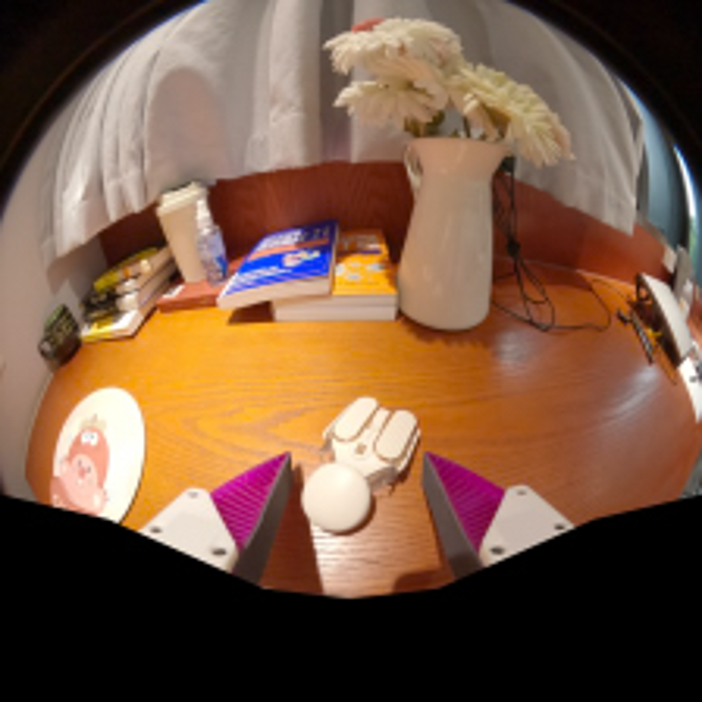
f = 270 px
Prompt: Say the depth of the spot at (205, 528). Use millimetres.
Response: 72 mm

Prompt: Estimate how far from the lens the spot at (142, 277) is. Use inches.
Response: 13 in

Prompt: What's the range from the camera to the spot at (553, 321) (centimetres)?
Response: 31 cm

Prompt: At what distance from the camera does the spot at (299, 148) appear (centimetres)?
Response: 23 cm

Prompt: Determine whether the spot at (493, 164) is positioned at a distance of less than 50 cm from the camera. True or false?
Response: true

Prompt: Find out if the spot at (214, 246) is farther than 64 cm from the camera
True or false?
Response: false

